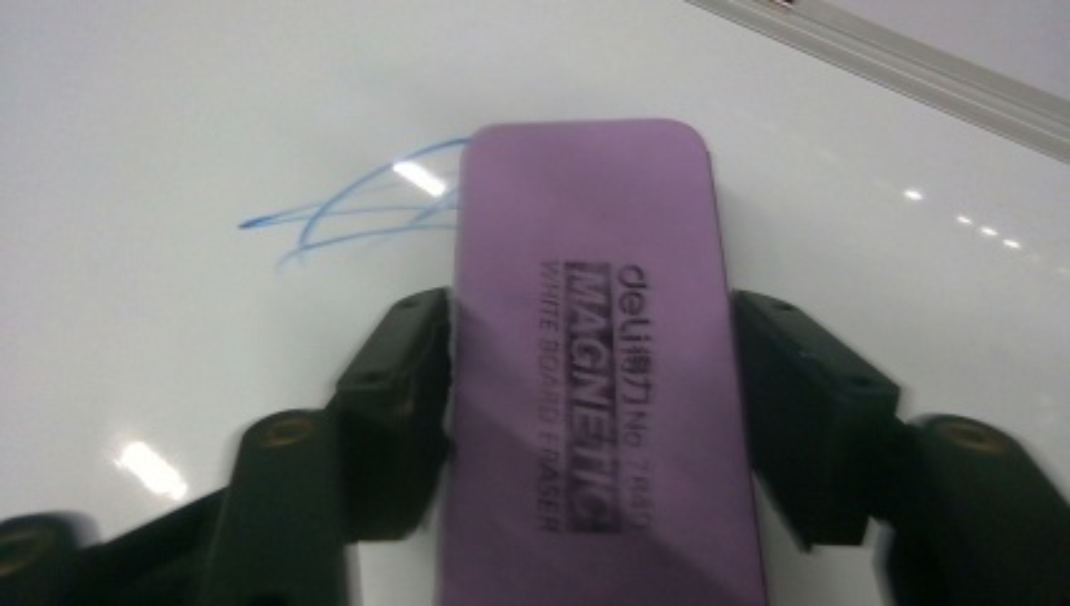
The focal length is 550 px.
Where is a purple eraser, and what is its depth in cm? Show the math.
Pixel: (599, 513)
Edges: (458, 363), (735, 363)
Apparent size = 735 - 458 = 277 px
Physical size ~ 4.1 cm
Distance from the camera = focal length * physical size / apparent size = 550 * 4.1 / 277 = 8.1 cm
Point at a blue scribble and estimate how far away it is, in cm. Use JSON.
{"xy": [309, 213], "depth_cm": 14.1}
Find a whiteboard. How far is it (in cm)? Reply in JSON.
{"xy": [203, 114], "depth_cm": 15.4}
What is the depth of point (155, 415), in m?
0.12
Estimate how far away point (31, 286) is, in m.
0.14
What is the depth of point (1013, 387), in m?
0.12
